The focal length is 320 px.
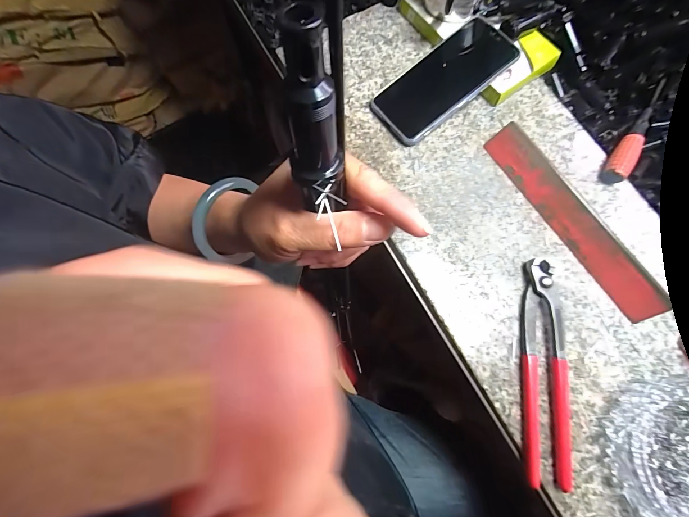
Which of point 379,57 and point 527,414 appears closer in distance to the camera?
point 527,414

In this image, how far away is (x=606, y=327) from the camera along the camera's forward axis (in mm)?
308

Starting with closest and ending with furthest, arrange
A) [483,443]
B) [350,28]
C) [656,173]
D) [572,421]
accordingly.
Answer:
[572,421] < [656,173] < [350,28] < [483,443]

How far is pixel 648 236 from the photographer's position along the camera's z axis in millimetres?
328

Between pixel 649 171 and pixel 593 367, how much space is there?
225 mm

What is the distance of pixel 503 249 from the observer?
0.329 m

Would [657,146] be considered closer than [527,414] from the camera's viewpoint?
No

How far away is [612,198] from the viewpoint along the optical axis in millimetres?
342

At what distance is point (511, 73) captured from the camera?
1.165ft

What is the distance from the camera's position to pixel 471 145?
36.0 centimetres

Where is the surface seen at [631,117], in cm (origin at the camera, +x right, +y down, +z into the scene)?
(32.6, -16.0, 36.2)

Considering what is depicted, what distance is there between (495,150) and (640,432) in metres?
0.294

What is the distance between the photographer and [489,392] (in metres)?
0.295

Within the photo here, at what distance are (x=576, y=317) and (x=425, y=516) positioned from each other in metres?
0.301

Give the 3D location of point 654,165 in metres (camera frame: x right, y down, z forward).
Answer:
(0.336, -0.101, 0.345)

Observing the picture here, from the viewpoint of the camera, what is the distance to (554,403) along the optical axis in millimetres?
290

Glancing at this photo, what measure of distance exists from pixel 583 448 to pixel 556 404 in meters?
0.042

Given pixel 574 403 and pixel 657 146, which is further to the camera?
pixel 657 146

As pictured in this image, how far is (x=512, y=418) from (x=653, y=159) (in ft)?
1.040

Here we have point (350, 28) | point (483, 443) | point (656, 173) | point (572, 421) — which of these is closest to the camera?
point (572, 421)

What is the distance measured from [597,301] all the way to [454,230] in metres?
0.153

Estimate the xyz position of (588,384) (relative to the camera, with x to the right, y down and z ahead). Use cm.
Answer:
(22.7, 11.7, 29.6)

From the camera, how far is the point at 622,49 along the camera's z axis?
0.367 meters
